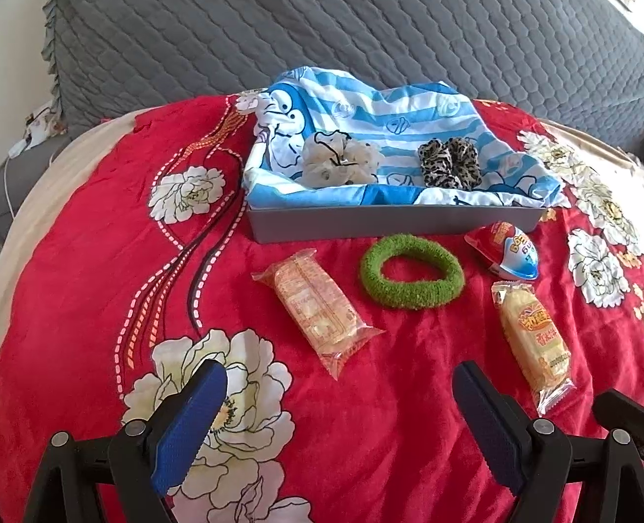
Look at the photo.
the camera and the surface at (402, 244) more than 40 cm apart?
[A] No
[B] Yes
A
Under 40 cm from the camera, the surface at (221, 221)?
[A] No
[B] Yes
B
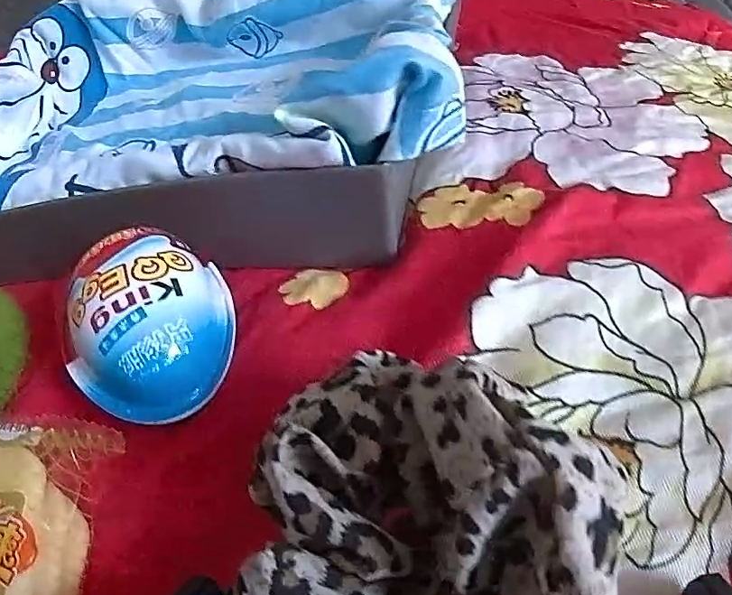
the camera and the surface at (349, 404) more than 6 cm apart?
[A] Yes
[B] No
A
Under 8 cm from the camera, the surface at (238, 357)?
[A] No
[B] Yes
A
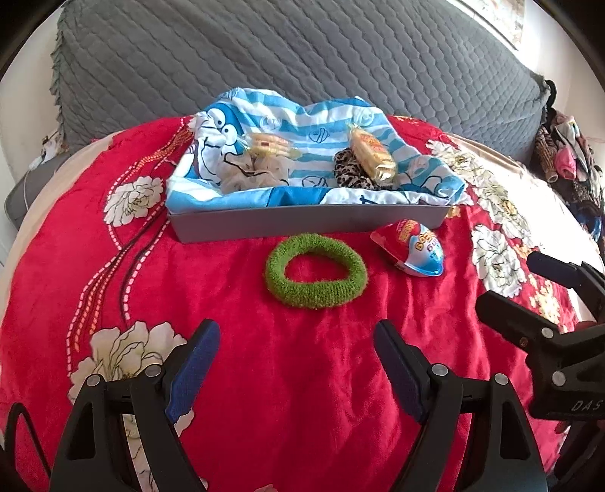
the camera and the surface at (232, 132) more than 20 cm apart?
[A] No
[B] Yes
B
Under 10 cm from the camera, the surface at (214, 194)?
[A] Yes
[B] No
B
